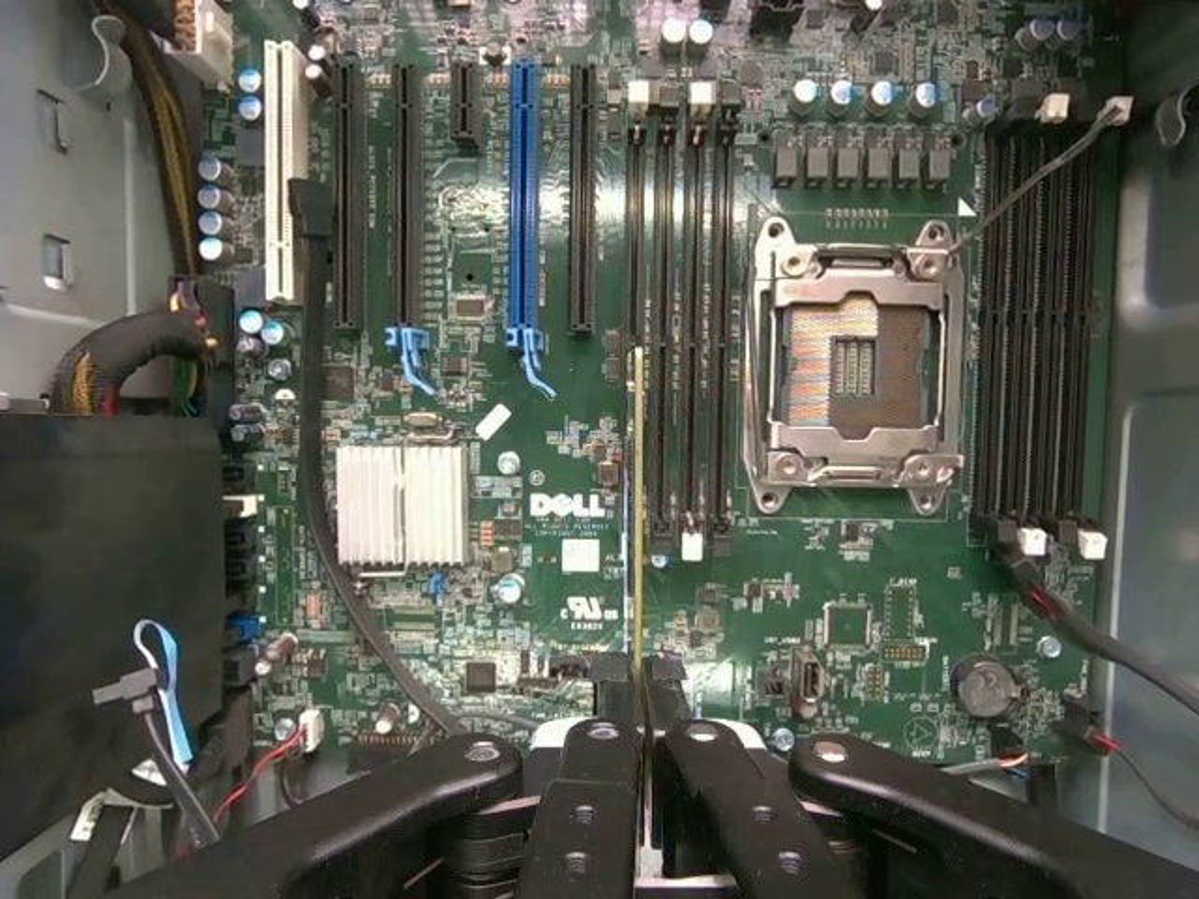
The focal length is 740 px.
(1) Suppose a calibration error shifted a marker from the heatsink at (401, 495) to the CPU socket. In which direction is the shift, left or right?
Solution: Right.
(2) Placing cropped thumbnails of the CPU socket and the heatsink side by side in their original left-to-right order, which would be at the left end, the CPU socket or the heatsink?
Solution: The heatsink.
